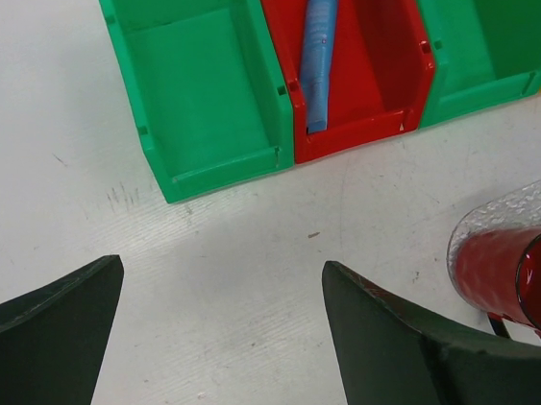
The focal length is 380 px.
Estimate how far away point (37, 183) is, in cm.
36.5
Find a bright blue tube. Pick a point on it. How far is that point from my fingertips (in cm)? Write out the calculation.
Where the fingertips would meet: pixel (220, 267), depth ~ 14.9 cm
Bright blue tube: pixel (322, 11), depth ~ 34.1 cm
Ahead = object depth - fingertip depth = 34.1 - 14.9 = 19.2 cm
Right of the fingertips ~ 8.6 cm
Down from the fingertips ~ -21.1 cm
Distance = sqrt(ahead**2 + right**2 + down**2) = sqrt(19.2**2 + 8.6**2 + (-21.1)**2) = 29.8 cm
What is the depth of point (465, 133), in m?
0.381
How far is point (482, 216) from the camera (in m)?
0.382
